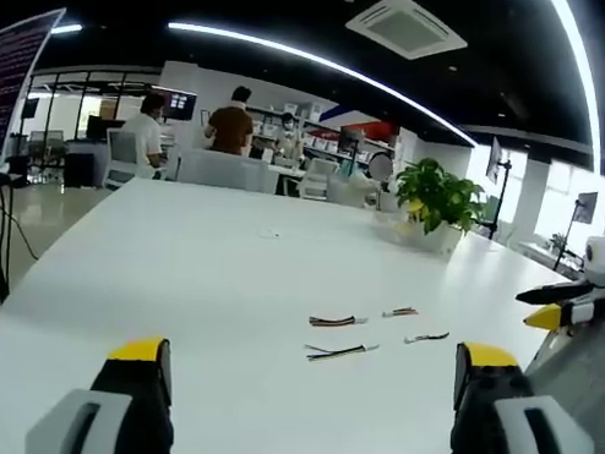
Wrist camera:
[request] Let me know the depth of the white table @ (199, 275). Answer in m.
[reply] 0.38 meters
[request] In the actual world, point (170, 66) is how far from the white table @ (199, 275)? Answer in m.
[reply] 6.18 meters
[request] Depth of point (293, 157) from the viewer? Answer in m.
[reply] 4.80 meters
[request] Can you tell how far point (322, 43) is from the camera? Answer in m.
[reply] 3.22 meters
